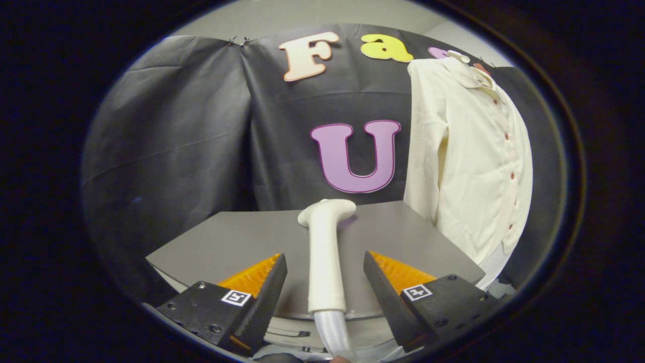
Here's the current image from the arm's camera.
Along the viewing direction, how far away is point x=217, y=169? 42.9cm
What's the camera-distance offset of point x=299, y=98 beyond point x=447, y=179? 30.8cm
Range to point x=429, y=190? 25.1cm
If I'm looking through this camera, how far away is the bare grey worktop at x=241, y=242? 25.4cm
